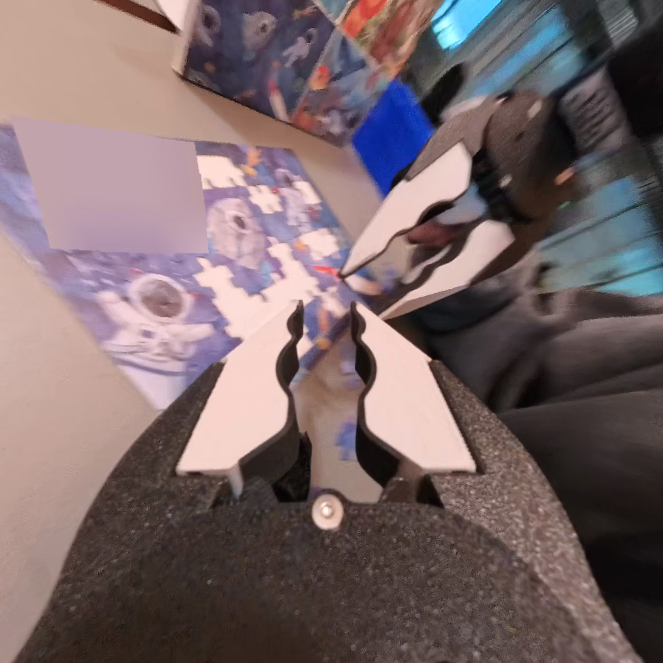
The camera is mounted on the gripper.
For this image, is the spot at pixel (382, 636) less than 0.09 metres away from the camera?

yes

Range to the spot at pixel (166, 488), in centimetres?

5.9 centimetres

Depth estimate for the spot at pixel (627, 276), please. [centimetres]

469.3 centimetres

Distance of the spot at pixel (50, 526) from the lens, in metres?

0.106 metres

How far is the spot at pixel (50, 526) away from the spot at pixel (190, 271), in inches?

5.6 inches

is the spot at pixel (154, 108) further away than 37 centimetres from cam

no

